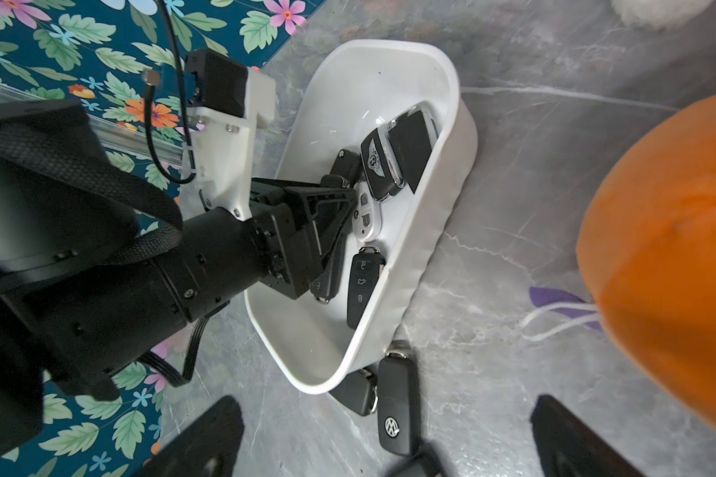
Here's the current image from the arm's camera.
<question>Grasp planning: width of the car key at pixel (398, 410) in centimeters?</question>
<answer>Approximately 3.1 centimetres</answer>
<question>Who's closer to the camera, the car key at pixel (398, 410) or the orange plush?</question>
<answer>The orange plush</answer>
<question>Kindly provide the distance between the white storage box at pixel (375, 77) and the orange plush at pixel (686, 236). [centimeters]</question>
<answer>Approximately 24.1 centimetres</answer>
